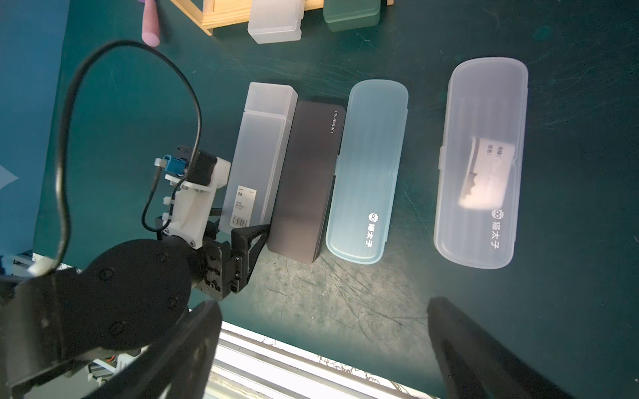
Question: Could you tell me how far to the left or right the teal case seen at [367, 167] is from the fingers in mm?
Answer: Right 59 mm.

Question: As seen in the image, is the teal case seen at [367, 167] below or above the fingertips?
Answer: Above.

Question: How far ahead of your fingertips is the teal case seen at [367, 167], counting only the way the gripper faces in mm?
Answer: 205 mm.

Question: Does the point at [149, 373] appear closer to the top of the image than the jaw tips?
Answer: No.

